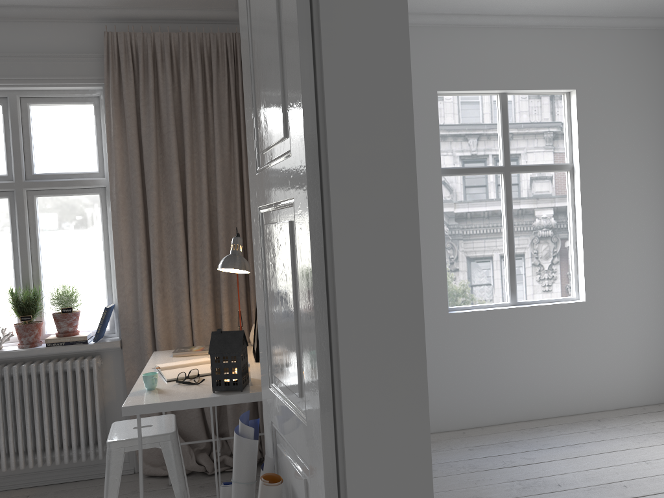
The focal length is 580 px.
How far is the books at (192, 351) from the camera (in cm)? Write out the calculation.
Edge pixels: (172, 352), (208, 350)
True size ≈ 19.8 cm
Apparent size = √((208 − 172)² + (352 − 350)²) = 36 px
Depth = focal length × true size / apparent size = 580 × 19.8 / 36 = 319.0 cm
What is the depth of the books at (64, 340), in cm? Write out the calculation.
Edge pixels: (45, 340), (92, 337)
True size ≈ 28.7 cm
Apparent size = √((92 − 45)² + (340 − 337)²) = 47 px
Depth = focal length × true size / apparent size = 580 × 28.7 / 47 = 354.2 cm
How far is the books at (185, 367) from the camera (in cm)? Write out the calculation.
Edge pixels: (152, 370), (210, 360)
True size ≈ 28.1 cm
Apparent size = √((210 − 152)² + (370 − 360)²) = 59 px
Depth = focal length × true size / apparent size = 580 × 28.1 / 59 = 276.2 cm
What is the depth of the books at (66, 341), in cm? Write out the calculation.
Edge pixels: (45, 342), (93, 338)
True size ≈ 28.8 cm
Apparent size = √((93 − 45)² + (342 − 338)²) = 48 px
Depth = focal length × true size / apparent size = 580 × 28.8 / 48 = 348.0 cm
